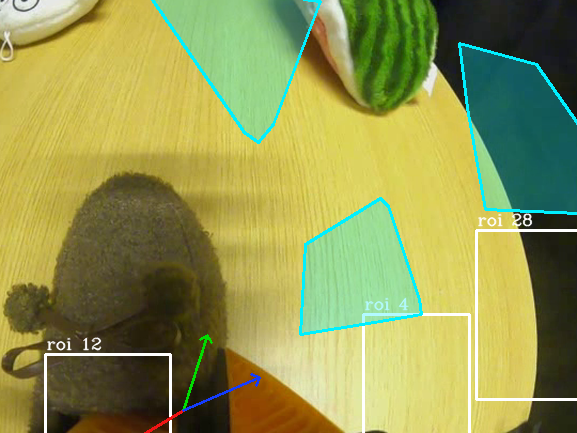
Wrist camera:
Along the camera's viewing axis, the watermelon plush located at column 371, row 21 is 10 in out.
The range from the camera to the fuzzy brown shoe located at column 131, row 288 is 5 in.
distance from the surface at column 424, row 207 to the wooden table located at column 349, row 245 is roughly 3 in
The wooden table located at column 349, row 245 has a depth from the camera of 9 in.
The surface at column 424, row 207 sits 11 in from the camera.
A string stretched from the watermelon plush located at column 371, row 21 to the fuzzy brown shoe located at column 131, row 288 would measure 11 in.
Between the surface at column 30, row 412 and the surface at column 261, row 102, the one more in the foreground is the surface at column 30, row 412.
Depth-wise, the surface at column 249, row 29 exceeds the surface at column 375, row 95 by 3 in.
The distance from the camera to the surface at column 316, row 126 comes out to 11 in.
